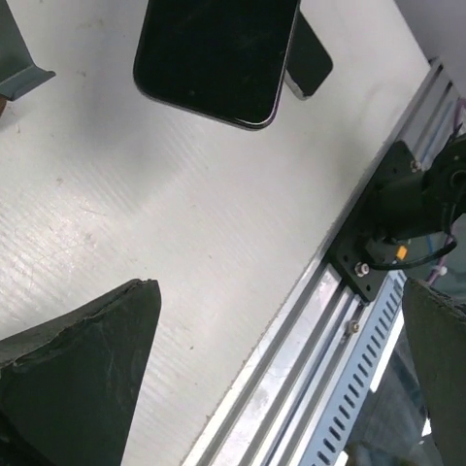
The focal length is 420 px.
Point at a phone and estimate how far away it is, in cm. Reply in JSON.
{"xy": [215, 43], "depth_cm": 19.9}
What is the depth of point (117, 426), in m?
0.116
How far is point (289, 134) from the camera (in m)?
0.376
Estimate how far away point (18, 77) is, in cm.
19.8
